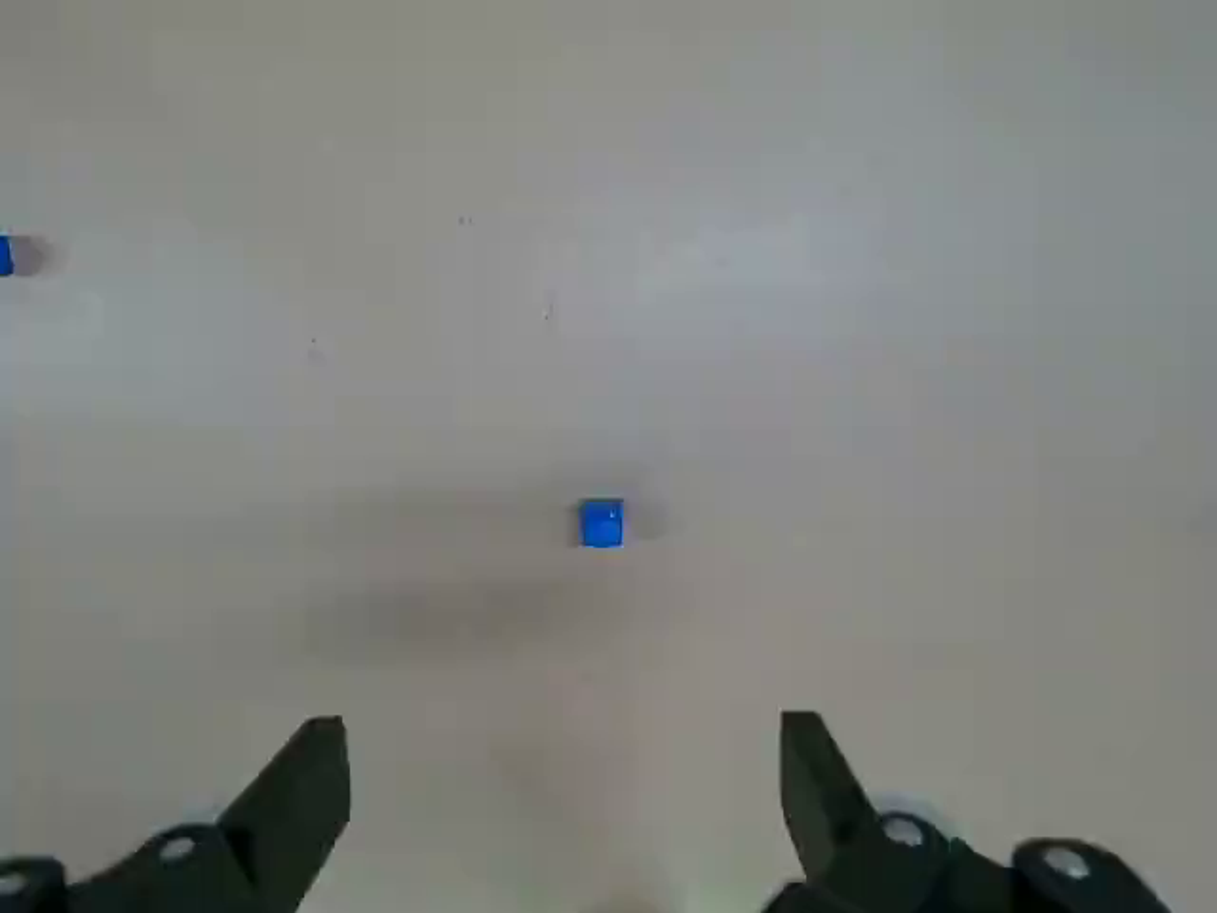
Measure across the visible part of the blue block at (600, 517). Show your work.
True span ≈ 3.9 cm
Edges: (600, 499), (600, 546)
Span in the image = 546 - 499 = 47 px
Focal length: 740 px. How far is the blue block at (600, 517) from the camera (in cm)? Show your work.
Depth = focal length * true span / span in the image = 740 * 3.9 / 47 = 61.4 cm
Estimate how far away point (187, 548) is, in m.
0.62
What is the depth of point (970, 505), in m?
0.60
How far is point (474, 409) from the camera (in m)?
0.60
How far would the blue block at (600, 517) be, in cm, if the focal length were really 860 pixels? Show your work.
Depth = focal length * true span / span in the image = 860 * 3.9 / 47 = 71.4 cm
